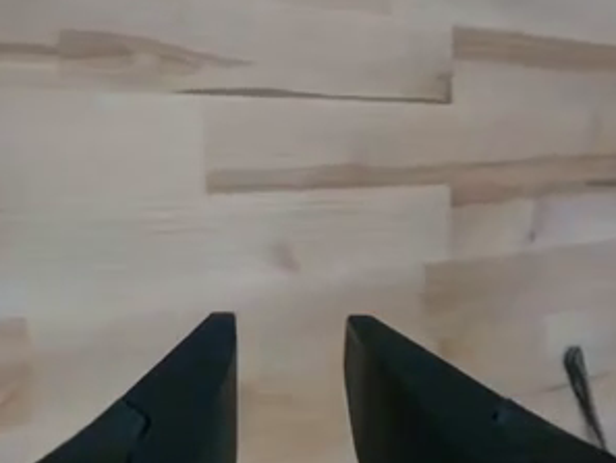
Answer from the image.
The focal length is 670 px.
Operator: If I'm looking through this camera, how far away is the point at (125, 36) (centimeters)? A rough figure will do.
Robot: 26cm
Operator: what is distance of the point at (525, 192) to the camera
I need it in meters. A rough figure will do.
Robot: 0.43m
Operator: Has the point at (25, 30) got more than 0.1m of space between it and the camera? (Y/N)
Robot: Y
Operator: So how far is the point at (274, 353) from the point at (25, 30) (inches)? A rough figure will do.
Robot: 7in
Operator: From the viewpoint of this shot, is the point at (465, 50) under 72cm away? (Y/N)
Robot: Y
